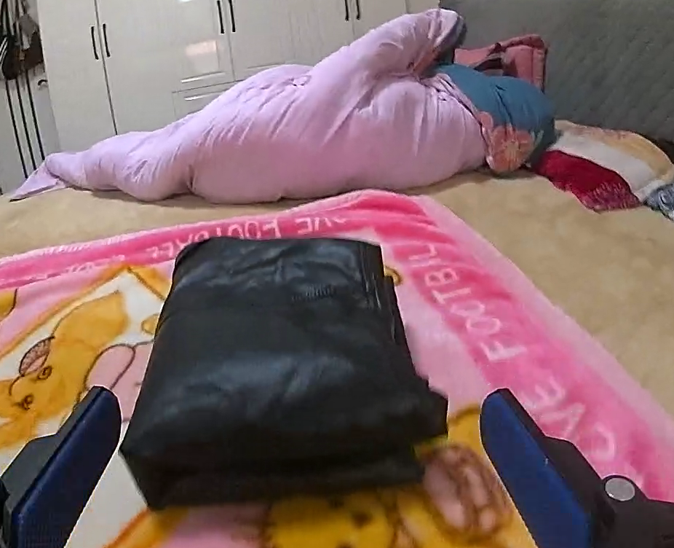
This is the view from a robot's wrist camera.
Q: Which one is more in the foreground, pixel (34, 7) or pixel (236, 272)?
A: pixel (236, 272)
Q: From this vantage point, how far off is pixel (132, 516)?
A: 273mm
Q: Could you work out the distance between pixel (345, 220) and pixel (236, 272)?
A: 371mm
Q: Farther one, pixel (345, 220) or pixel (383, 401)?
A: pixel (345, 220)
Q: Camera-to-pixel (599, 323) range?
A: 460mm
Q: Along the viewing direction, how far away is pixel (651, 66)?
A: 873mm
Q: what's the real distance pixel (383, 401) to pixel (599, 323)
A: 339mm
